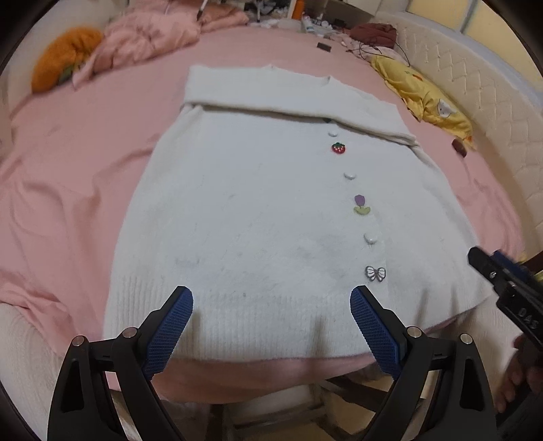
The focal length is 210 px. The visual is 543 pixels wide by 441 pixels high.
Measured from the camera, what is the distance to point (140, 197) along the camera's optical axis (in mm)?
178

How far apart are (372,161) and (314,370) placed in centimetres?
28.0

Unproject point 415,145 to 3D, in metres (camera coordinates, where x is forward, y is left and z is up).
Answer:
(0.333, -0.301, 0.179)

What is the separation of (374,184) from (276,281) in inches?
7.31

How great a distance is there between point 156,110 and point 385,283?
15.86 inches

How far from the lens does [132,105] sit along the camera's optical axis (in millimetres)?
266

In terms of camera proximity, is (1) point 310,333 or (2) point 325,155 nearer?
(1) point 310,333

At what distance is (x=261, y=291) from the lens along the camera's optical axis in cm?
16.2

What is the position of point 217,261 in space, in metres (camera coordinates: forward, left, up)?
(0.168, 0.044, -0.025)

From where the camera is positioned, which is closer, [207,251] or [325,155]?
[207,251]

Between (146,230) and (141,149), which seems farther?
(141,149)

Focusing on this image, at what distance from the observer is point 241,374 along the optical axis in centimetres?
13.9

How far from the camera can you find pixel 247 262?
17.2 cm

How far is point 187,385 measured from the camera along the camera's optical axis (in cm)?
12.8

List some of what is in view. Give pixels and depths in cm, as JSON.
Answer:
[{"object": "bow", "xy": [375, 273], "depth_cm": 18.1}, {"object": "white cardigan", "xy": [257, 210], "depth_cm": 19.8}, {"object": "tulip", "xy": [360, 205], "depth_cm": 22.0}, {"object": "strawberry", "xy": [338, 148], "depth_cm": 26.6}]

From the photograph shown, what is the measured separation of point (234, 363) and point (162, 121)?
322 mm

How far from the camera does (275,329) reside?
15.1 centimetres

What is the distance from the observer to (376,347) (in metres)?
0.077
